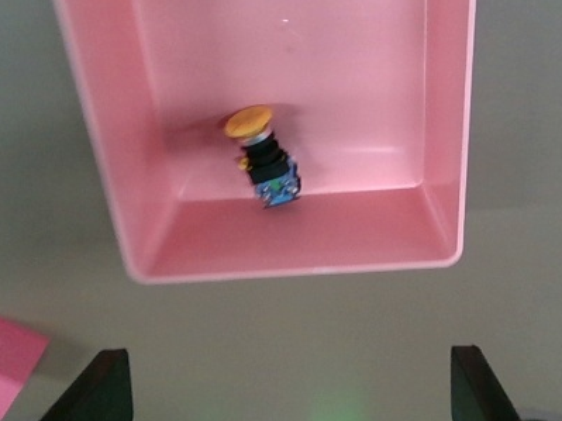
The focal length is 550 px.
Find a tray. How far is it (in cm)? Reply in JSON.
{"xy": [451, 28], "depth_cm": 35.8}
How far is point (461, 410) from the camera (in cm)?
13.7
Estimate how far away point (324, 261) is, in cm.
40.5
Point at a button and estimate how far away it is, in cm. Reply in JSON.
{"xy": [261, 155], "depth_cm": 43.5}
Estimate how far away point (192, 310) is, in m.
0.540
